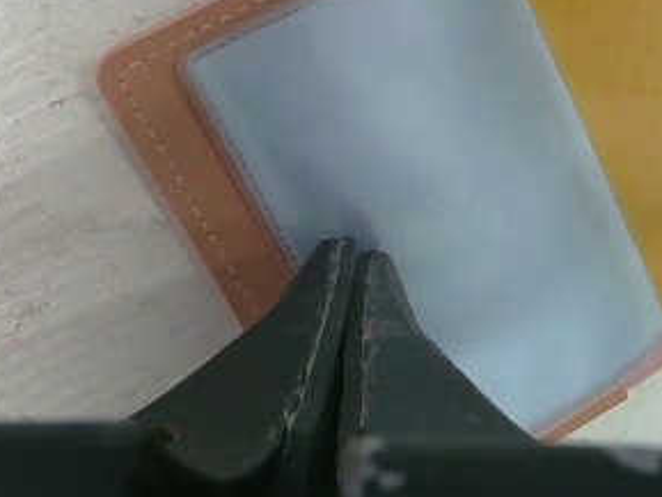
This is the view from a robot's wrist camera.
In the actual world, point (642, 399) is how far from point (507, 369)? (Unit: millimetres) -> 35 mm
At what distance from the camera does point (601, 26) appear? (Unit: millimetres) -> 140 mm
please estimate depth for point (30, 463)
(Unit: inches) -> 1.4 in
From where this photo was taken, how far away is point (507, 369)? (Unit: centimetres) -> 17.3 cm
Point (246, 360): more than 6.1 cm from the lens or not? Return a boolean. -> True
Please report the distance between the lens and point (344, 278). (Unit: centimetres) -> 13.0 cm
